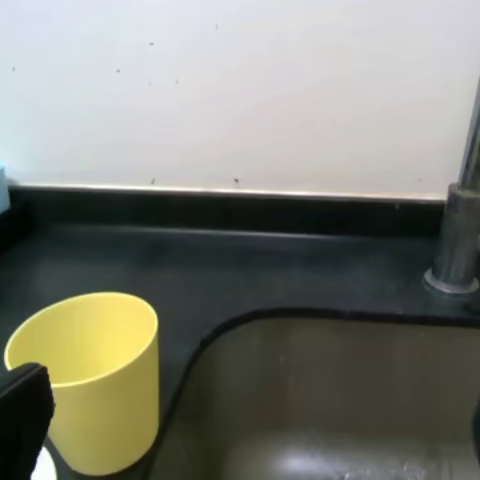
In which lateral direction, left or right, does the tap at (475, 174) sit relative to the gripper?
right
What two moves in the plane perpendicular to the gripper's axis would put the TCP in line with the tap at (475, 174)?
17.2 cm right; 4.4 cm down
